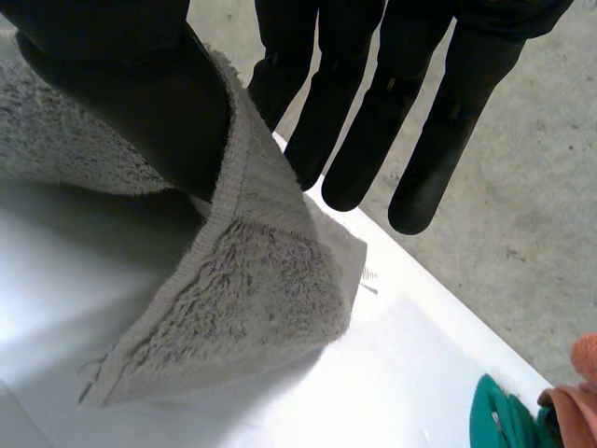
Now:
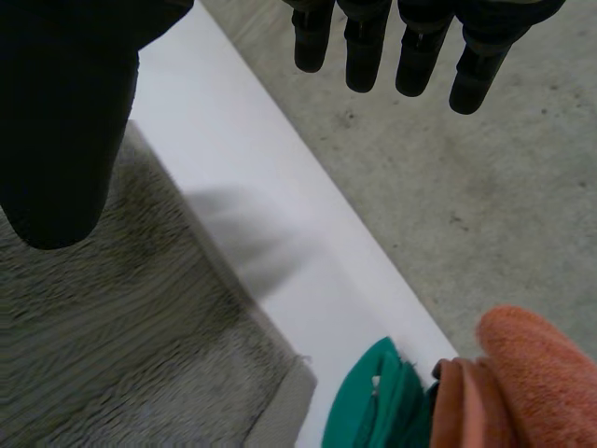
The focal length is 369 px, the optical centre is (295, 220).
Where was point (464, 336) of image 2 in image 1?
[545, 359]
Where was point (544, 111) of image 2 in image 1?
[571, 147]
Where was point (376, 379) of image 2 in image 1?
[495, 415]
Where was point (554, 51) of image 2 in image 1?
[567, 98]
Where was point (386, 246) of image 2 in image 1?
[451, 286]
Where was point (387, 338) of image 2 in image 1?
[486, 375]
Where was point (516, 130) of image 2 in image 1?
[549, 167]
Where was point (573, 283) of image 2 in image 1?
out of view
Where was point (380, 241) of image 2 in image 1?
[444, 282]
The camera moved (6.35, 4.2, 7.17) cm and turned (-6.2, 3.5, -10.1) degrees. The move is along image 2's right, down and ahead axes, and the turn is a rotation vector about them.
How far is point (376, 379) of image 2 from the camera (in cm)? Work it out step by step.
In image 1: (495, 415)
Lens distortion: small
Without the rotation = (495, 415) rotated by (6.2, -3.5, 10.1) degrees = (427, 389)
Shift in x = 427 - 376 = 51 px
Pixels from centre = 427 - 295 = 132 px
Depth = (focal length × move right - pixels from centre × move ahead) / shift = (369 × 6.35 - 132 × 7.17) / 51 = (2343.15 - 946.44) / 51 = 1396.71 / 51 = 27.4 cm
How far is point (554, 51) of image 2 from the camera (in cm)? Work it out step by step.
In image 1: (567, 98)
Lens distortion: small
Without the rotation = (567, 98) rotated by (6.2, -3.5, 10.1) degrees = (562, 107)
Shift in y = 107 - 51 = 56 px
Pixels from centre = 107 - 220 = -113 px
Depth = (focal length × move down - pixels from centre × move ahead) / shift = (369 × 4.2 - (-113) × 7.17) / 56 = (1549.8 - (-810.21)) / 56 = 2360.01 / 56 = 42.1 cm
